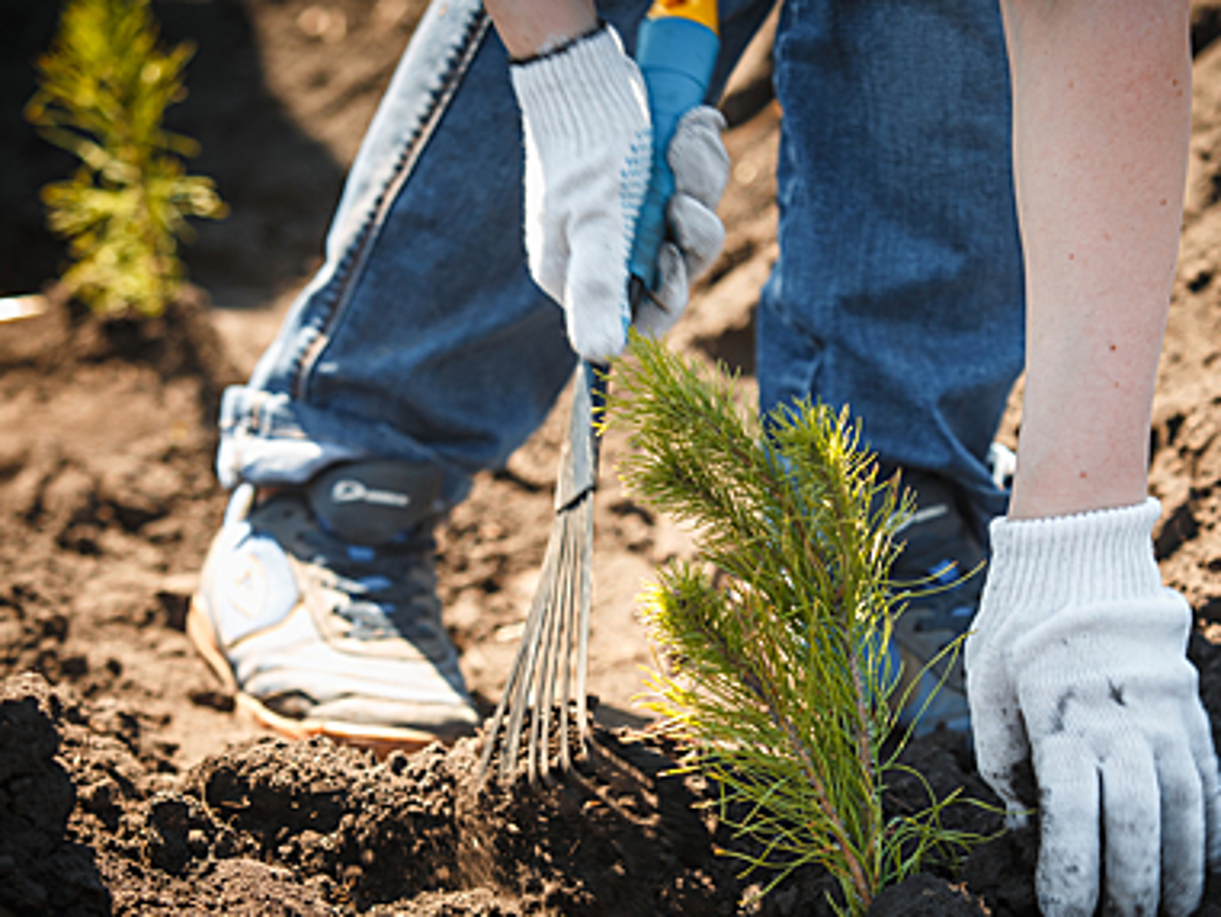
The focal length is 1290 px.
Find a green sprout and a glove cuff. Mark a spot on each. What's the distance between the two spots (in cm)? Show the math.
Green sprout: pixel (780, 626), depth ≈ 53.7 cm
Glove cuff: pixel (1075, 559), depth ≈ 56.6 cm
Difference in the image plane ≈ 13.3 cm
Depth difference = 56.6 − 53.7 = 2.9 cm
Straight-line distance = √(difference in the image plane² + depth difference²) = √(13.3² + 2.9²) = 13.6 cm
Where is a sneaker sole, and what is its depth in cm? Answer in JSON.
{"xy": [283, 723], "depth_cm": 79.7}
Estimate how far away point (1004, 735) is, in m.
0.590
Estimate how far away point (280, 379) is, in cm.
87.2
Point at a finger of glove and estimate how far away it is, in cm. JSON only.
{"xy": [1129, 835], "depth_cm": 55.1}
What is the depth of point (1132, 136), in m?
0.547
